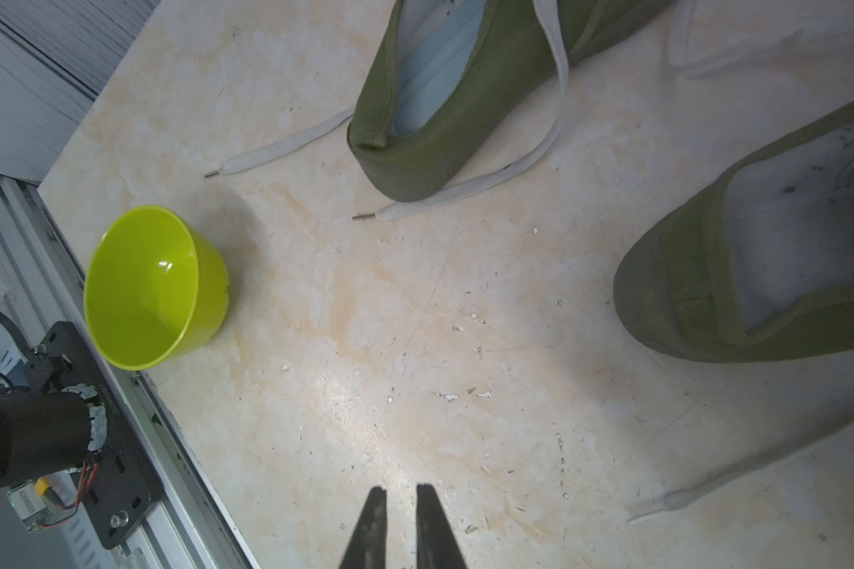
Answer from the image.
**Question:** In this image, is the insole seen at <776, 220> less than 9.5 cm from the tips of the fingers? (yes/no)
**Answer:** No.

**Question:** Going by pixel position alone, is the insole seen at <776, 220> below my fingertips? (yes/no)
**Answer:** No.

